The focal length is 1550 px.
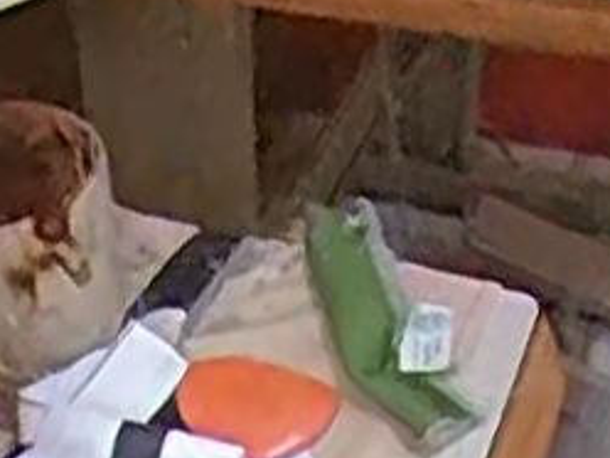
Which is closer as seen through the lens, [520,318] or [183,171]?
[520,318]

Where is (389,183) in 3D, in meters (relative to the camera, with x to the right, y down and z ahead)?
(0.101, -0.054, 1.837)

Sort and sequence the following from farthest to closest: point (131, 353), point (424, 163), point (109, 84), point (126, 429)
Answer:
1. point (424, 163)
2. point (109, 84)
3. point (131, 353)
4. point (126, 429)

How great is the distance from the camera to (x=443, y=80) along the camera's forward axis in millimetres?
1707

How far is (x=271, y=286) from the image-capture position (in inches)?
22.70

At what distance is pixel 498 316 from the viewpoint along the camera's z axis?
1.798 ft

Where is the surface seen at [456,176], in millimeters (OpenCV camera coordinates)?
(180, -63, 1847)

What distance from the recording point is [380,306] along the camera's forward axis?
548 millimetres

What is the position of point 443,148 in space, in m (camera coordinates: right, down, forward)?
(0.161, -0.093, 1.798)

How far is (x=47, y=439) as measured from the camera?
0.48 m

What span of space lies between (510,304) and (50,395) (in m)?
0.17

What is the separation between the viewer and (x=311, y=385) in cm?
52.4

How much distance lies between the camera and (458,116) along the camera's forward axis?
175.7 cm

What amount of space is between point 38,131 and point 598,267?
140.4 cm

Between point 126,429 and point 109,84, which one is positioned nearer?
point 126,429

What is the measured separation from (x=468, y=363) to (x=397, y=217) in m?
1.31

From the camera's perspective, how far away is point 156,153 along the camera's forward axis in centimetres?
110.2

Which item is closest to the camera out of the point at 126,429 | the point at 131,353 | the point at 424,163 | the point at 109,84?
the point at 126,429

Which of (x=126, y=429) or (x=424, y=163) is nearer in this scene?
(x=126, y=429)

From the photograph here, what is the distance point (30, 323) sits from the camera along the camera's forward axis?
0.51 metres

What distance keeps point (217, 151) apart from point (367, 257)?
0.54m

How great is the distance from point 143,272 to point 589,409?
3.578 ft

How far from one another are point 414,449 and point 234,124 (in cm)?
57.9
